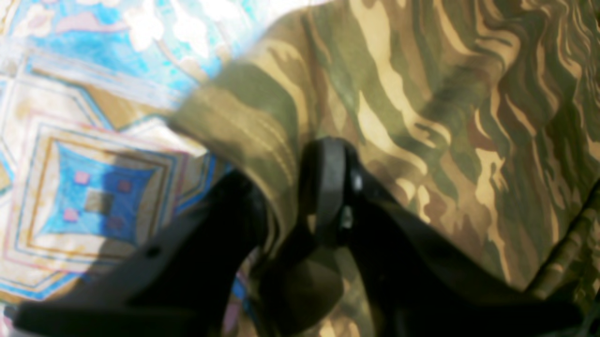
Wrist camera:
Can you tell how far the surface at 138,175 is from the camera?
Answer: 12.2 cm or so.
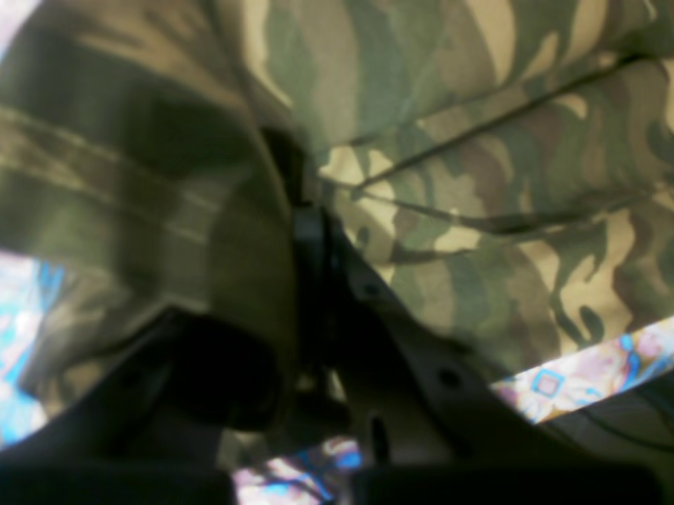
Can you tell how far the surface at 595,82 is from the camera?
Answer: 15.0 cm or so.
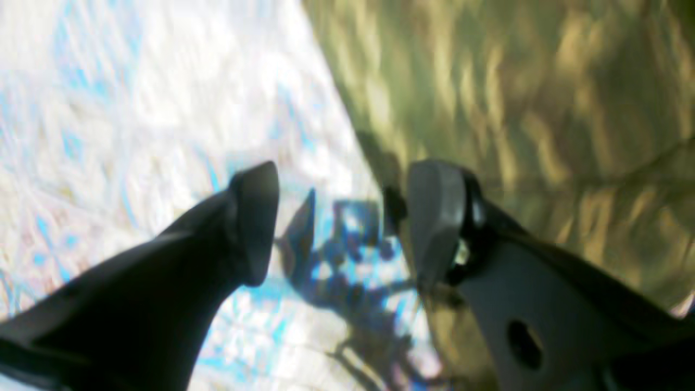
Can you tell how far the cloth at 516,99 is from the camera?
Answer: 22.1 cm or so.
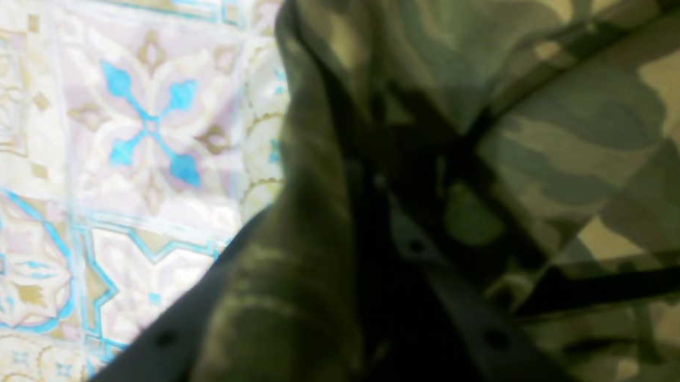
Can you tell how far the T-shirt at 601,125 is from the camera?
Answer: 12.6 cm or so.
